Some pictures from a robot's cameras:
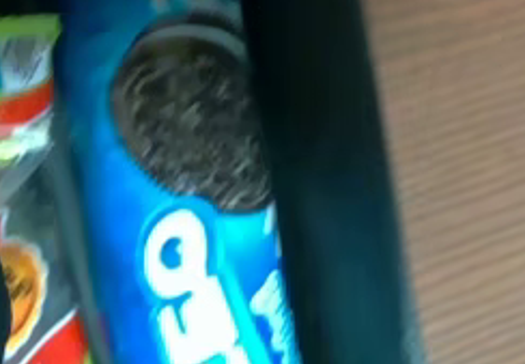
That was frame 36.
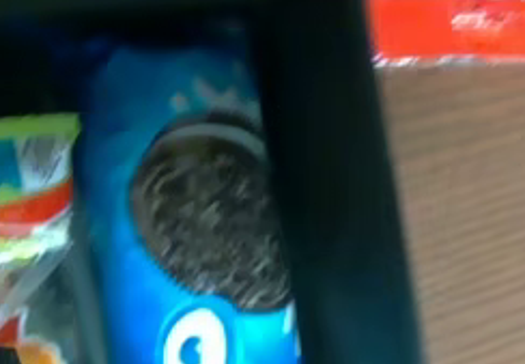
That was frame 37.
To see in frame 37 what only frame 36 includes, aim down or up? down
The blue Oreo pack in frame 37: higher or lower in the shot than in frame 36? lower
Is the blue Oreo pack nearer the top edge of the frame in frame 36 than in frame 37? yes
